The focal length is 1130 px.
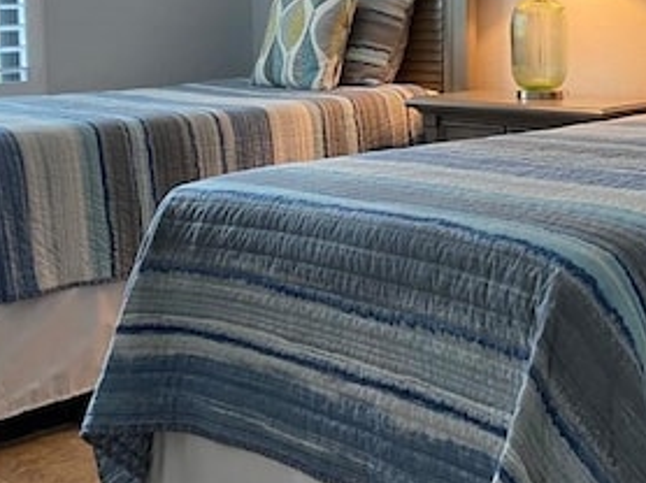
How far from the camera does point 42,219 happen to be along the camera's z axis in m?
3.01

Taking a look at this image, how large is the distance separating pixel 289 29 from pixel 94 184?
1194 millimetres

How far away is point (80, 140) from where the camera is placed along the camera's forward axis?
3.07m

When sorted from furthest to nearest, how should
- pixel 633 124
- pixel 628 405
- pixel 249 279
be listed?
pixel 633 124 → pixel 249 279 → pixel 628 405

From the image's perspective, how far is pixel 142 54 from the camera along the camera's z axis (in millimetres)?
4706

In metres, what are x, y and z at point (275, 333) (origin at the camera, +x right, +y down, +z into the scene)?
(-0.08, 0.15, 1.87)

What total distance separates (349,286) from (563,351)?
1.33 ft

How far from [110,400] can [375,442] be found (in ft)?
1.85

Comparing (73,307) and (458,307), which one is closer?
(458,307)

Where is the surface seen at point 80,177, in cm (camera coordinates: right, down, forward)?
(-64, -17, 307)

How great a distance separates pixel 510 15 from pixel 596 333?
2.71m

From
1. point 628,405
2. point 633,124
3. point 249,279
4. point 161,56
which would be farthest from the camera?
point 161,56

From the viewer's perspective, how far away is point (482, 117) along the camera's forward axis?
11.5 feet

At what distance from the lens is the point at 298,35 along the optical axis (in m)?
3.96

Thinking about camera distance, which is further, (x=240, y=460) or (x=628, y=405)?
(x=240, y=460)

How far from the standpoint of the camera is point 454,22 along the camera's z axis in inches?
160

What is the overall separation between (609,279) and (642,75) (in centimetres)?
233

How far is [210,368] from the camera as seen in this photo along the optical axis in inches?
77.8

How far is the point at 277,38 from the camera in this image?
13.3 feet

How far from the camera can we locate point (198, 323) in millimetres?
1989

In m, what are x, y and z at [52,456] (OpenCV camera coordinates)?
(-0.68, 0.54, 3.01)

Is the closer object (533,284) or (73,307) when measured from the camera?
(533,284)

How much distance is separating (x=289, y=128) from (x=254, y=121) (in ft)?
0.42
